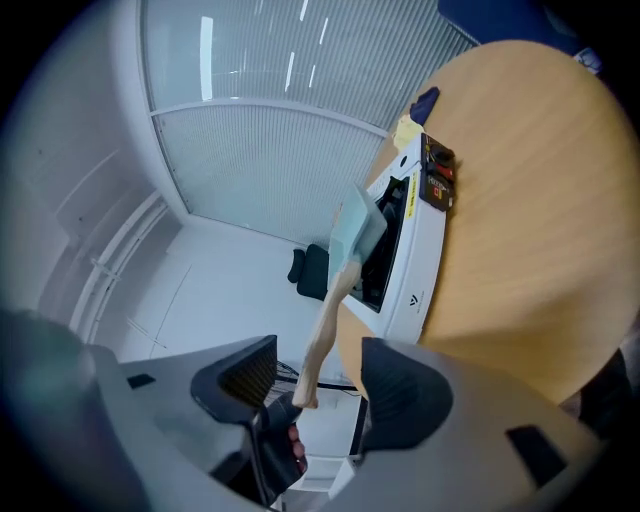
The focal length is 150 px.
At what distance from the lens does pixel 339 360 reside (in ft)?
4.02

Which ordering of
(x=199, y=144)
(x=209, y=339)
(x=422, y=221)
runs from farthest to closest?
(x=209, y=339), (x=199, y=144), (x=422, y=221)

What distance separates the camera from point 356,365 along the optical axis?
1.055ft

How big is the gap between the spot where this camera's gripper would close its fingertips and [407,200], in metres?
0.20

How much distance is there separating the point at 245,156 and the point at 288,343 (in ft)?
4.64

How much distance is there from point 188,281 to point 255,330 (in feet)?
2.75

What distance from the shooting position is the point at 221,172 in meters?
0.88

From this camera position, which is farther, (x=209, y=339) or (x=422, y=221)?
(x=209, y=339)

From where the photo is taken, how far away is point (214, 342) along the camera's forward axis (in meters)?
1.01

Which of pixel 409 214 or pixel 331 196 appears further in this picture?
pixel 331 196

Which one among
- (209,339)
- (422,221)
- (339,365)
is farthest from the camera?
(339,365)

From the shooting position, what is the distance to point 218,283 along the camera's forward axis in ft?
4.15

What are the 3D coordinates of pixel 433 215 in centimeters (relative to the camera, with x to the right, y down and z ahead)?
(15.0, -5.8, 17.0)

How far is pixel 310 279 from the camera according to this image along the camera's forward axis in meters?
1.36

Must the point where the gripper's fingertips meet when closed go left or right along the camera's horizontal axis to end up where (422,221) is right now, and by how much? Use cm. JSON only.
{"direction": "right", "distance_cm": 13.6}

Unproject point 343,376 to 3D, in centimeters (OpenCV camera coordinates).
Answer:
(20.7, 105.4, 115.5)

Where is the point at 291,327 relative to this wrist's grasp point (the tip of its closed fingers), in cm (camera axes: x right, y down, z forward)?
(-24.5, 54.1, 113.4)

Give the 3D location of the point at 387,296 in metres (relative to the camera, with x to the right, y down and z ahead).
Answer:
(0.084, 0.047, 0.178)

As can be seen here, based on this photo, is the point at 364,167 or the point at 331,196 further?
the point at 331,196

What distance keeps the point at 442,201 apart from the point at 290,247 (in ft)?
4.47

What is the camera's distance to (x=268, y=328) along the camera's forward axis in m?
1.19

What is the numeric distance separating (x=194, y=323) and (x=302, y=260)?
3.736ft

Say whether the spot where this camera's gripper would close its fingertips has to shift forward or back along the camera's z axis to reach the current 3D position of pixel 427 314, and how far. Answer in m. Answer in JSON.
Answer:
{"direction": "forward", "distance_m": 0.075}

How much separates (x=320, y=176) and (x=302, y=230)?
51.1cm

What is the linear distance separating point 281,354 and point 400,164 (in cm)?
138.2

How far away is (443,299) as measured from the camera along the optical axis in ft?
0.54

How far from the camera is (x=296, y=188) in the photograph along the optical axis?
0.92 metres
